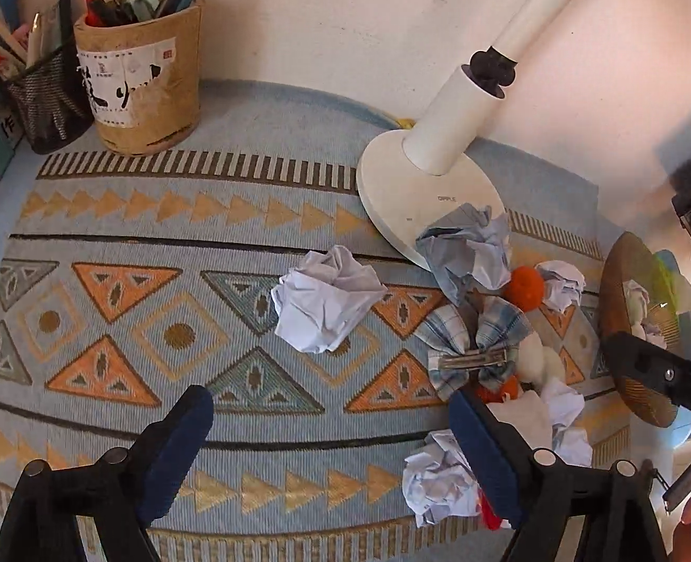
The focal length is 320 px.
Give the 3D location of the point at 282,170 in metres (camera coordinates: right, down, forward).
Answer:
(-0.051, -0.091, 0.250)

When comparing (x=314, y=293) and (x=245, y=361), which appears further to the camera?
(x=245, y=361)

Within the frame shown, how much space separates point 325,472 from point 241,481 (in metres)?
0.052

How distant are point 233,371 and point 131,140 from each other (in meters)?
0.194

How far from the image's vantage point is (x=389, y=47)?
234mm

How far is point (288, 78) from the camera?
0.264 meters

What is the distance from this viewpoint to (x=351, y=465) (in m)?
0.180

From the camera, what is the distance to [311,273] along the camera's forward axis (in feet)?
0.544

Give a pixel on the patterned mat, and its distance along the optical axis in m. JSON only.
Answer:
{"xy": [121, 317], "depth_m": 0.169}

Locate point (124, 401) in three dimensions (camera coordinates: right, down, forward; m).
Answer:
(-0.132, 0.071, 0.151)

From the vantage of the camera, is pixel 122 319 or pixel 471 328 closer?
pixel 122 319

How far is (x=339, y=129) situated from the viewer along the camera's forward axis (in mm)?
289

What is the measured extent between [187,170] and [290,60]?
0.456 feet

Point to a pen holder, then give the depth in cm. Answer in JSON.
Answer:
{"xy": [142, 81], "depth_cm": 15.4}

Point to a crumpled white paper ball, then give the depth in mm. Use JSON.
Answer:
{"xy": [328, 306], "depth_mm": 166}

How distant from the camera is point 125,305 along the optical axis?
0.564 ft

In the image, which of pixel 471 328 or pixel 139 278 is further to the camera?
pixel 471 328

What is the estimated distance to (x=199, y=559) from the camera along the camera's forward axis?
12.5 cm

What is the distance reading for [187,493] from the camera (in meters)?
0.142

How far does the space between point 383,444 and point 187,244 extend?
0.188 meters

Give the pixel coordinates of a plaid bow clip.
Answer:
[473,344]
